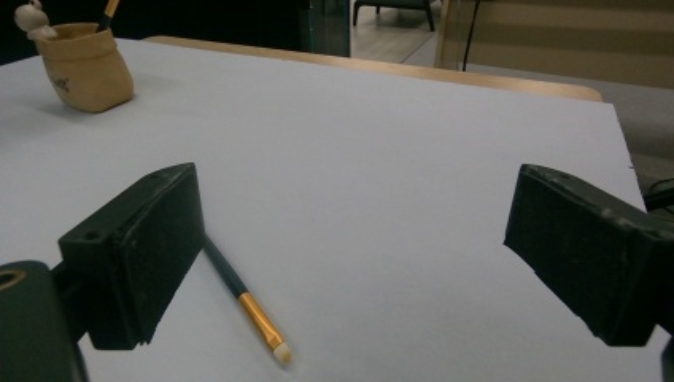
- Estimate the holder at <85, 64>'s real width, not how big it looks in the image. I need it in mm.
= 74
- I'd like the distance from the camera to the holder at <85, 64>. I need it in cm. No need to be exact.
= 35
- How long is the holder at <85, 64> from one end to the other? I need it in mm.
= 104
